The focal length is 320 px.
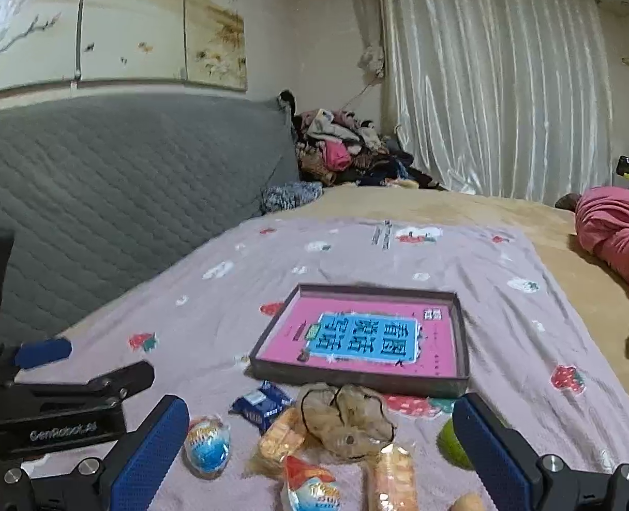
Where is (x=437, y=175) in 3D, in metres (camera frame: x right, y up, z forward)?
(0.972, 0.669, 2.376)

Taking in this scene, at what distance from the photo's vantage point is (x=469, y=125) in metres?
2.23

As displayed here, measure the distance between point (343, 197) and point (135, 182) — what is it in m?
0.99

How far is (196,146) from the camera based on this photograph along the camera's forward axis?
1080 mm

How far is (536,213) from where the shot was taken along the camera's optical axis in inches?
46.79

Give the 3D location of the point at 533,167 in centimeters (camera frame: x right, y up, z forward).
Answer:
(185.9, 83.9, 220.3)

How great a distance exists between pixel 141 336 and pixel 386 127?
2578 mm

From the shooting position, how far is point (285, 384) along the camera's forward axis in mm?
413

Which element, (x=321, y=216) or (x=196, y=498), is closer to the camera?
(x=196, y=498)

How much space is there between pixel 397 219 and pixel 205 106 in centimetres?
90.2

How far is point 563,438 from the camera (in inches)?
9.24

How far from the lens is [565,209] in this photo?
1.37 meters

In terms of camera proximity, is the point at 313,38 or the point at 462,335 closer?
the point at 462,335

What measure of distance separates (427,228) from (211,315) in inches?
27.11

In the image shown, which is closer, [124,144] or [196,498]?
[196,498]

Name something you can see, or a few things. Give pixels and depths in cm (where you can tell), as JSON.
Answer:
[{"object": "dark shallow box", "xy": [357, 377]}, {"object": "blue snack packet", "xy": [261, 403], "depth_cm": 34.7}, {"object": "beige net pouch", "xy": [346, 418]}]

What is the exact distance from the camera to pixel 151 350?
474 millimetres

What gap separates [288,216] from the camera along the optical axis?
1283 millimetres
